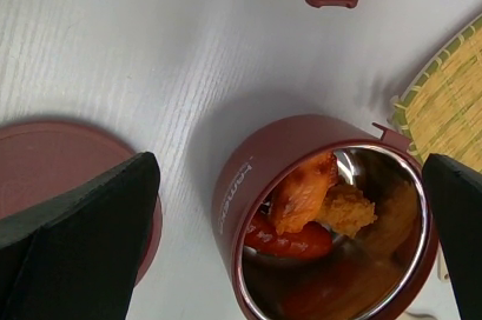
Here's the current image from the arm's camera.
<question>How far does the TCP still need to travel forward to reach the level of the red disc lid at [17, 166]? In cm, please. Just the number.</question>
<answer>7.5</answer>
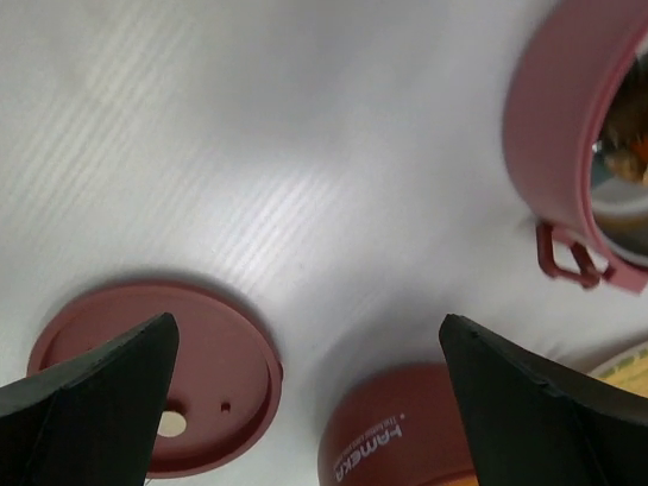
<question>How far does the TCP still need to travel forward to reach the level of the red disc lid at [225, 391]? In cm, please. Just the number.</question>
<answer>4.8</answer>
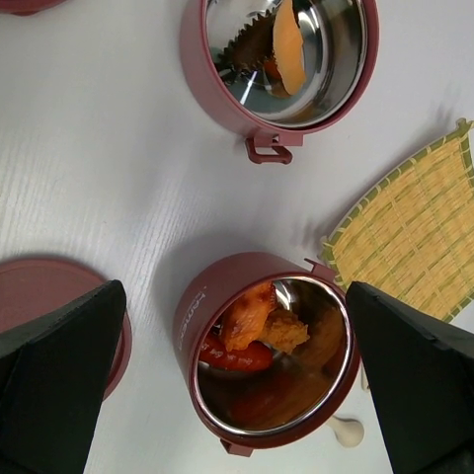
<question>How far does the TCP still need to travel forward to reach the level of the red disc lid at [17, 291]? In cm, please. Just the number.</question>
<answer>7.9</answer>
